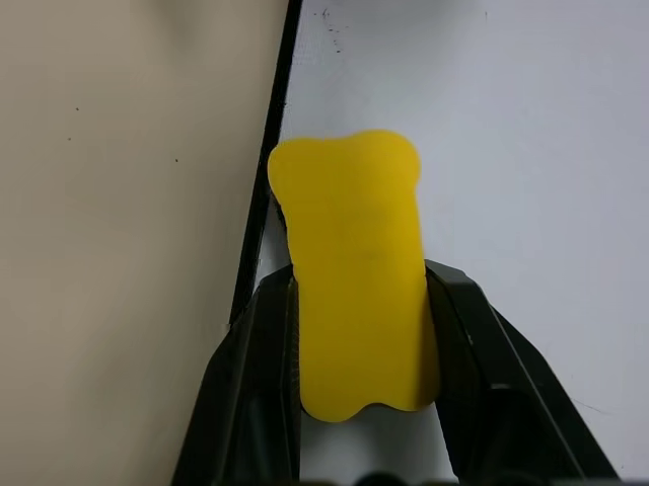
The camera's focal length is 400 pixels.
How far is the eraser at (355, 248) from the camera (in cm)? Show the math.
Actual size ≈ 6.0 cm
Edge pixels: (339, 138), (378, 403)
Size in pixels = sqrt((378 - 339)^2 + (403 - 138)^2) = 268 px
Distance from the camera = focal length * actual size / size in pixels = 400 * 6.0 / 268 = 9.0 cm
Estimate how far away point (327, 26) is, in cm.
13.1
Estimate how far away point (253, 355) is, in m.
0.066
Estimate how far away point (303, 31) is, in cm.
13.1
